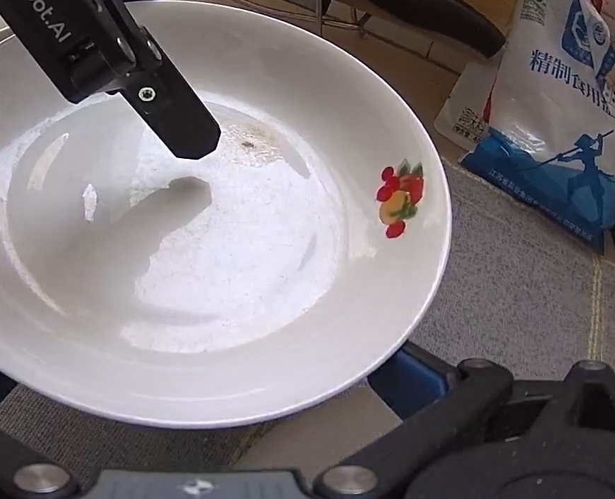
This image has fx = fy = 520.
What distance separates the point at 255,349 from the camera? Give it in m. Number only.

0.137

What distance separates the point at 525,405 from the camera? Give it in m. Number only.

0.086

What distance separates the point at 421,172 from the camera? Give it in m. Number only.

0.165

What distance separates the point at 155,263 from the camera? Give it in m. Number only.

0.150

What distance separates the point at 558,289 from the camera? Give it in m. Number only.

0.284

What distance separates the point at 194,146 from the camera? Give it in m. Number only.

0.153

